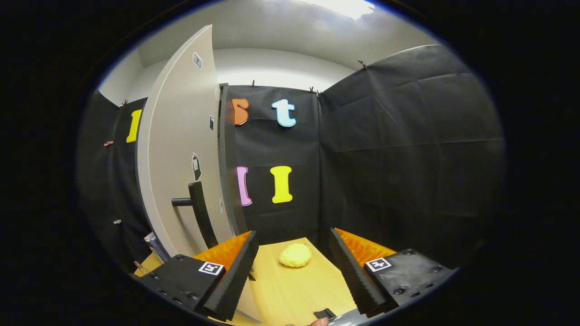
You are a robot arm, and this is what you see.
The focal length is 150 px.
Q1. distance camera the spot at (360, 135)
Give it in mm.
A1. around 704 millimeters

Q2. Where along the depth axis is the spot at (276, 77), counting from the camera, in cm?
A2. around 98.2 centimeters

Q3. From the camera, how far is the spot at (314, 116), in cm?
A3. around 103.7 centimeters

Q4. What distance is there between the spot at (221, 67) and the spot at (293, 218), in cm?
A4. around 147.7 centimeters

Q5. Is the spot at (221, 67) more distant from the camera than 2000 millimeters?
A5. no

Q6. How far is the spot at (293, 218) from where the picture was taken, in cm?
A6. around 94.6 centimeters

